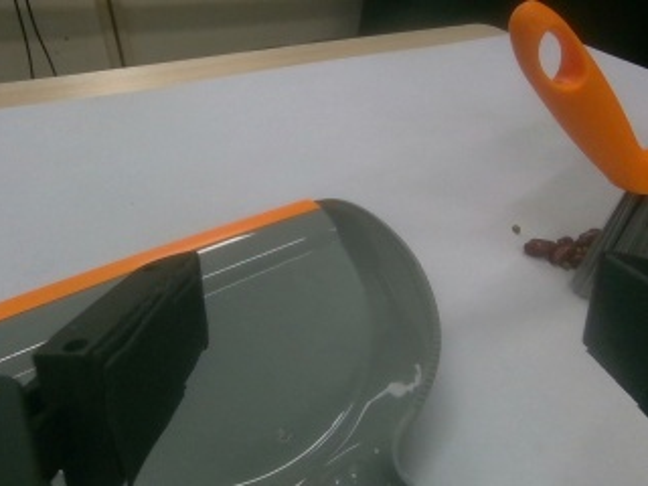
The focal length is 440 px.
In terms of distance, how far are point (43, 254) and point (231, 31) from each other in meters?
1.465

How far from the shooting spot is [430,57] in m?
0.480

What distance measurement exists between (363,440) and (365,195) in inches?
6.14

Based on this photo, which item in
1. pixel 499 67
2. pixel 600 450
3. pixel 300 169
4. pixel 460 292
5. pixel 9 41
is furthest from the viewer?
pixel 9 41

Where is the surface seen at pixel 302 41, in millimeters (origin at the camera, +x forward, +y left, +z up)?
(1654, 77, 760)

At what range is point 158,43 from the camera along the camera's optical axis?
1381mm

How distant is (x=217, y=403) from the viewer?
167mm

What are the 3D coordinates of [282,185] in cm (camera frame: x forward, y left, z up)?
(27.7, 2.5, 3.6)

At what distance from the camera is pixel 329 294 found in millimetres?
210

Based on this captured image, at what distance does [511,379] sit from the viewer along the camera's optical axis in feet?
0.608

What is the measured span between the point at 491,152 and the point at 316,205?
6.42 inches

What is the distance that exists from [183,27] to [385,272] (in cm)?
145.8

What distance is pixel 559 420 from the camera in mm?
173

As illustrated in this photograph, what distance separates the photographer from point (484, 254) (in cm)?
24.5

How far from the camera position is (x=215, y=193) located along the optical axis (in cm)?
26.6

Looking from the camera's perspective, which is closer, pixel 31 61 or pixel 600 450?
pixel 600 450

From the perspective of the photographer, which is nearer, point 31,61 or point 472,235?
point 472,235

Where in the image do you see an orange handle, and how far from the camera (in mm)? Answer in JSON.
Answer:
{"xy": [580, 100], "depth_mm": 171}
